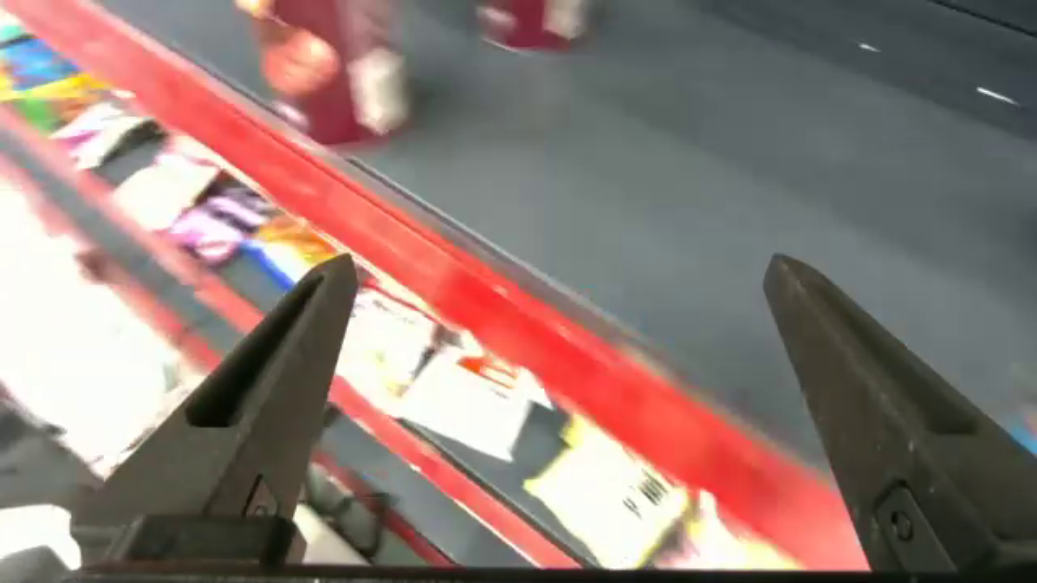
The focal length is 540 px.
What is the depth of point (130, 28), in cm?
32.7
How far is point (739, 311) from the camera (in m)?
0.238
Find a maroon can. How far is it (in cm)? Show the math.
Pixel: (527, 25)
Edges: (482, 25), (585, 25)
Apparent size = 585 - 482 = 103 px
Actual size ~ 6.9 cm
Depth = focal length * actual size / apparent size = 540 * 6.9 / 103 = 36.2 cm
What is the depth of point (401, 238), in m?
0.260
